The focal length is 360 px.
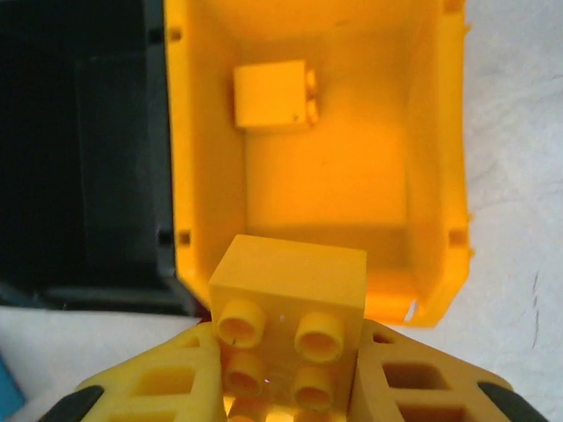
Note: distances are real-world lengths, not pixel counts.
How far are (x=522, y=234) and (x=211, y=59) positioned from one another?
196 millimetres

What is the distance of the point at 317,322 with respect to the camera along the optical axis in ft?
0.217

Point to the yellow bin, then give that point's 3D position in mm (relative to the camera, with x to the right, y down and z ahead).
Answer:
(444,134), at (63, -30, 139)

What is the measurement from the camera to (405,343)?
78 mm

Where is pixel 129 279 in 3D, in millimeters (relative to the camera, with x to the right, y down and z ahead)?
(-97, 44, 231)

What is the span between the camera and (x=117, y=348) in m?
0.266

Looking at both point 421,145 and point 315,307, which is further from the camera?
point 421,145

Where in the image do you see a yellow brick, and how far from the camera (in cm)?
(289, 301), 6.8 cm

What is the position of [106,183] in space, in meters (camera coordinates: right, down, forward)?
(-0.122, -0.019, 0.253)

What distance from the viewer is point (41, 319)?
276 millimetres

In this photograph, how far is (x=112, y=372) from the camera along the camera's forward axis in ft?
0.225

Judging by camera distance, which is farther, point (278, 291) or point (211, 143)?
point (211, 143)

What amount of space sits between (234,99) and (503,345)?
215mm

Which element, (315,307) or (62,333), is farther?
(62,333)

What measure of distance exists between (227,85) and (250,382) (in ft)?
0.534

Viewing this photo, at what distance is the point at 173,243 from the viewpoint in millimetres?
163

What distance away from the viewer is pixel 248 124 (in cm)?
19.6

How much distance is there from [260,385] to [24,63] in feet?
0.784

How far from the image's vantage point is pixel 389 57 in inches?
8.23
